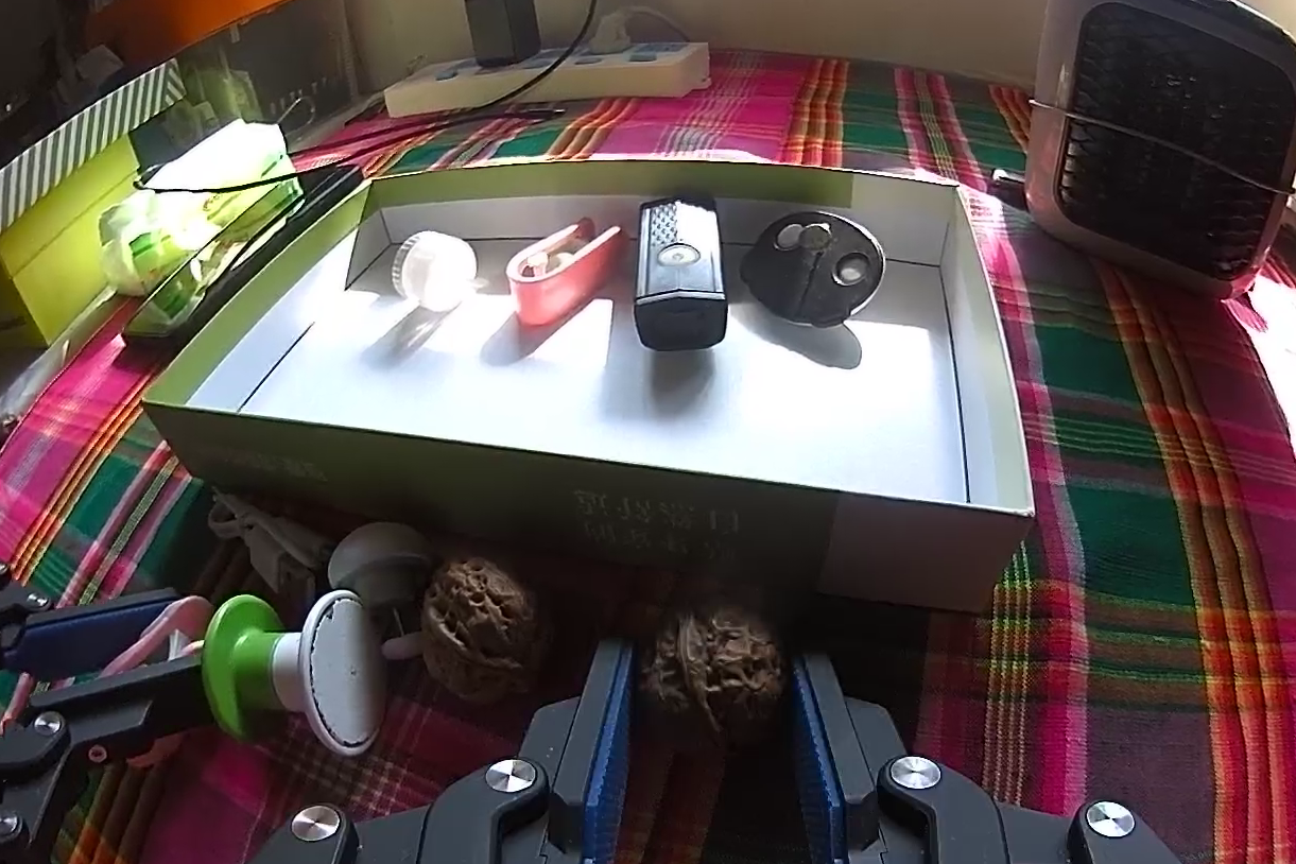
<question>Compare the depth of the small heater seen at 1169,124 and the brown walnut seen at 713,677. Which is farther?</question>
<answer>the small heater</answer>
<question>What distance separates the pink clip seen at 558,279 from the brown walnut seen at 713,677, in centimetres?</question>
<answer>Approximately 14.7 centimetres.</answer>
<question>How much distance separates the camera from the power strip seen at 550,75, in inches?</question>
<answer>Estimated at 15.1 inches.</answer>
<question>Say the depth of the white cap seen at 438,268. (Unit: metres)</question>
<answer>The white cap seen at 438,268 sits about 0.207 metres away.</answer>
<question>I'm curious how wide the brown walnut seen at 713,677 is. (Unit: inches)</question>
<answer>Around 1.0 inches, I'd say.</answer>
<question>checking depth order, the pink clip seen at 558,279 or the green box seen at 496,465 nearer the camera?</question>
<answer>That's the green box.</answer>
